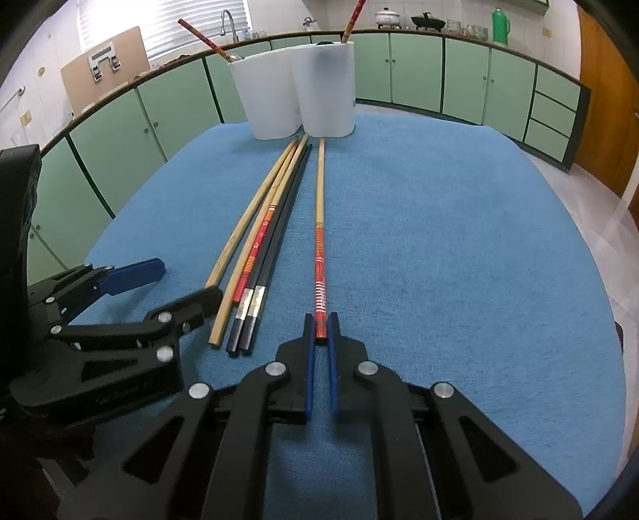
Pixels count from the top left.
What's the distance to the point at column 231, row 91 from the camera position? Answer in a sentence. It's about 1202 mm away.
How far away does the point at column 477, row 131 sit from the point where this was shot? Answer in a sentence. The depth is 290 mm.
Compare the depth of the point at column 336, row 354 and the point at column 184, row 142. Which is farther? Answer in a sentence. The point at column 184, row 142 is further away.
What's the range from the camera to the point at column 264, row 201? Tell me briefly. Close to 205 mm.
